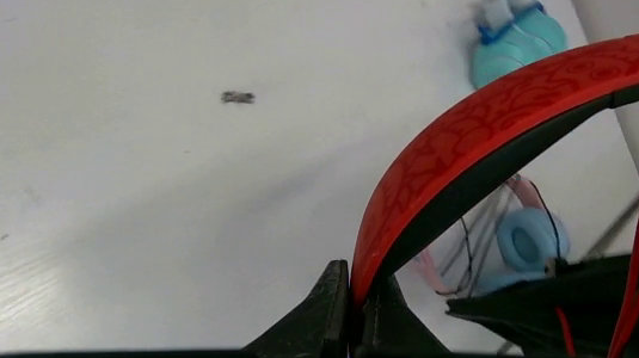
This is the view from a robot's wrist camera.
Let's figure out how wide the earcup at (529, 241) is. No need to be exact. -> The real width of the earcup at (529, 241) is roughly 81 mm.
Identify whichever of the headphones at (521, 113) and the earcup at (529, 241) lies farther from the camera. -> Measured from the camera, the farther of the headphones at (521, 113) and the earcup at (529, 241) is the earcup.
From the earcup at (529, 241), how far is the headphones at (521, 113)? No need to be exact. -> The Euclidean distance from the earcup at (529, 241) to the headphones at (521, 113) measures 477 mm.
